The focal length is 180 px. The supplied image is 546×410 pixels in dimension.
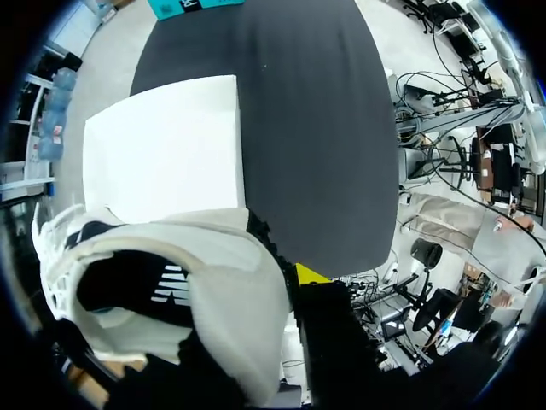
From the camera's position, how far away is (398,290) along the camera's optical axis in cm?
131.7

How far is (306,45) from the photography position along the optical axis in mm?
328

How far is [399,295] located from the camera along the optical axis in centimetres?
129.0

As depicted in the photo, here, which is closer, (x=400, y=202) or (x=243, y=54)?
(x=243, y=54)

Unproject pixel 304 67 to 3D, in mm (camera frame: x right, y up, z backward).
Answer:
(58, 310, -336)

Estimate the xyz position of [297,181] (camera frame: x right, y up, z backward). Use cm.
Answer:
(3.7, 3.6, -37.0)

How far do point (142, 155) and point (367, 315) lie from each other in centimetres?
181.4

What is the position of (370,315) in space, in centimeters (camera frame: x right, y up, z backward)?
(80.2, -102.4, -118.3)

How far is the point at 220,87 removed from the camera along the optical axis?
0.640 feet

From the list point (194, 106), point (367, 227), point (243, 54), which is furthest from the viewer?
point (367, 227)

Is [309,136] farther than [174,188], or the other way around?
[309,136]

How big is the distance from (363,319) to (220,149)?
5.917 feet

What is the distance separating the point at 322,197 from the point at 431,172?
107.4 centimetres

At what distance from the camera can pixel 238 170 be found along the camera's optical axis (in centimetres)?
23.5

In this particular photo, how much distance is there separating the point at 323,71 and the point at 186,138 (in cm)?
35.4

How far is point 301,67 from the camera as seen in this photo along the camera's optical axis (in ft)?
1.10

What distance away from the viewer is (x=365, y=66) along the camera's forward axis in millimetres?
354

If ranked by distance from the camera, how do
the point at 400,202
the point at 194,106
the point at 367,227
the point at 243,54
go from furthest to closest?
the point at 400,202 > the point at 367,227 > the point at 243,54 > the point at 194,106

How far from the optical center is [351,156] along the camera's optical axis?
38.0cm

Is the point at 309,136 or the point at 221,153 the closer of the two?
the point at 221,153

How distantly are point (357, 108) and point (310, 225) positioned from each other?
0.30 metres

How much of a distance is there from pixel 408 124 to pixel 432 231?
846mm

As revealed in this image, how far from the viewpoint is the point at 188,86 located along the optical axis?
187mm
